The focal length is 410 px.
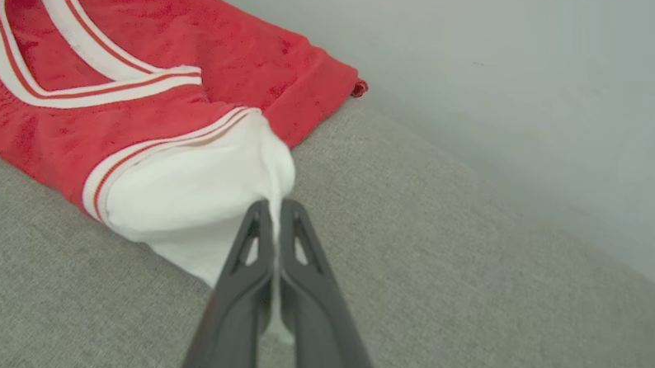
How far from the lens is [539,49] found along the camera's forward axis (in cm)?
39.9

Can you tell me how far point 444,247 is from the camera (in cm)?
26.4

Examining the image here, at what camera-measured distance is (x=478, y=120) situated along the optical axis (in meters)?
0.474

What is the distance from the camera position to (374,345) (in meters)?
0.210

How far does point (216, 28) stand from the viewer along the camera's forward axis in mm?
310

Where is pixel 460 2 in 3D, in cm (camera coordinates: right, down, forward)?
(12.6, -17.4, 40.4)

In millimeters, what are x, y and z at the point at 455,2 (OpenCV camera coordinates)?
(122, -175, 406)

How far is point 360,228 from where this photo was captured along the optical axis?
25.0cm

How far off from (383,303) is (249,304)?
164 mm

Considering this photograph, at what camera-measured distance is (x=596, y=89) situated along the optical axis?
15.74 inches

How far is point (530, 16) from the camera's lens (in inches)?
15.17

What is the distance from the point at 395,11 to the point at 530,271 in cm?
29.2

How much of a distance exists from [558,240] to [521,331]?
9.3 centimetres

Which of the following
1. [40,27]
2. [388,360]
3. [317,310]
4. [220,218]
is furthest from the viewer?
[40,27]

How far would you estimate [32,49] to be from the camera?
23.5 centimetres

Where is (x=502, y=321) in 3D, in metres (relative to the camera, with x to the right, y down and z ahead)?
(0.101, 0.080, 0.247)

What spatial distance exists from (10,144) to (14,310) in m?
0.091

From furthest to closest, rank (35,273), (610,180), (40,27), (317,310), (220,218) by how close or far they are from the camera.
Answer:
(610,180) → (40,27) → (35,273) → (220,218) → (317,310)

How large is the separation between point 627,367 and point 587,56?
0.861ft

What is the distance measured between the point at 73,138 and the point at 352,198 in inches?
6.58

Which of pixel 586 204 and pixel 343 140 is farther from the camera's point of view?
pixel 586 204

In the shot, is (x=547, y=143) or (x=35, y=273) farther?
(x=547, y=143)

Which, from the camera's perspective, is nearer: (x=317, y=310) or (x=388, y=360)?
(x=317, y=310)
